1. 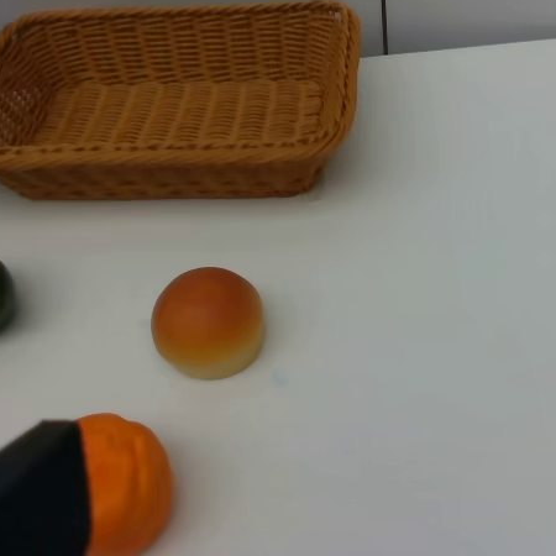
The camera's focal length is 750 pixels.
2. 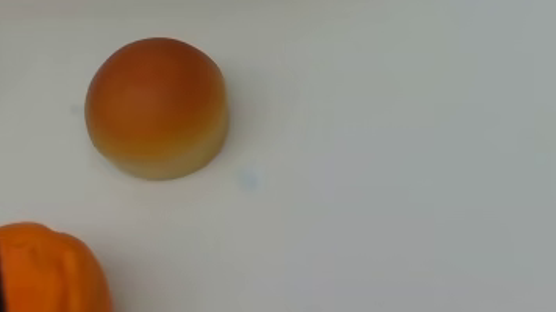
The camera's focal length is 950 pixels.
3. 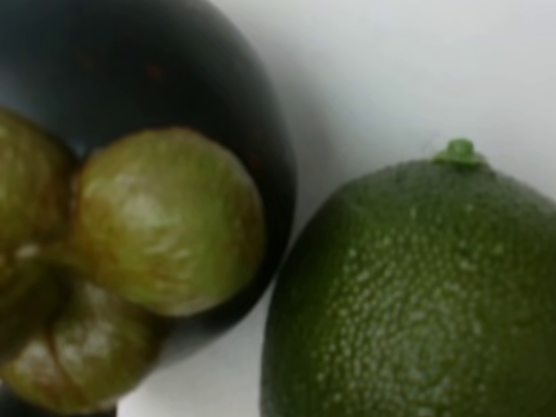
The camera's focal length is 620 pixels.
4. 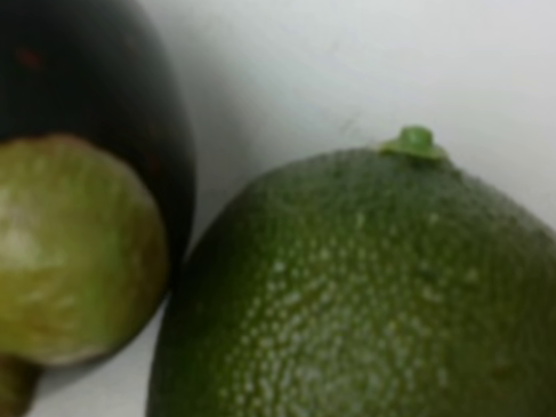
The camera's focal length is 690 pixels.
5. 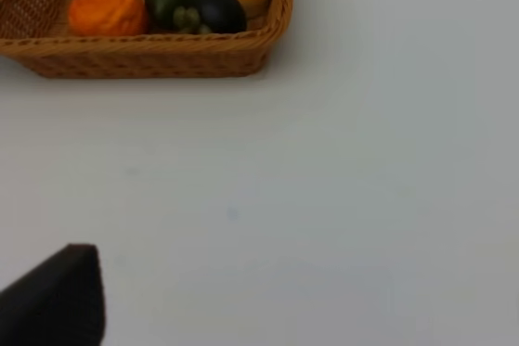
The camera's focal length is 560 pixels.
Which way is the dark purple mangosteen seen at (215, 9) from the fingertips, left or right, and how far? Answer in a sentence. The side offset from the fingertips to the dark purple mangosteen seen at (215, 9) works out to 2.6 inches to the left.
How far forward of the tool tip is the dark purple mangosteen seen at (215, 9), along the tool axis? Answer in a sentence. The approach depth from the fingertips to the dark purple mangosteen seen at (215, 9) is about 16.6 inches.
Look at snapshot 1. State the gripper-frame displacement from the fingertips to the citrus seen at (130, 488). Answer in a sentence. Your fingertips get to the citrus seen at (130, 488) if you move the hand 3.8 inches to the left, 6.1 inches down and 7.1 inches forward.
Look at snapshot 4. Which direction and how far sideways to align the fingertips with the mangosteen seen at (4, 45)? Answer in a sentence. The side offset from the fingertips to the mangosteen seen at (4, 45) works out to 1.0 inches to the left.
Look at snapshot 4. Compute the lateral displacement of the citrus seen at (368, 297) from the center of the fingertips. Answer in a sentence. Compared with the fingertips, the citrus seen at (368, 297) sits off to the side by 0.4 inches to the right.
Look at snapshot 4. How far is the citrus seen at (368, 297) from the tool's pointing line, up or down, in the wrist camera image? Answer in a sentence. The TCP, moving up or down in the tool frame to center on the citrus seen at (368, 297), needs to go 1.4 inches up.
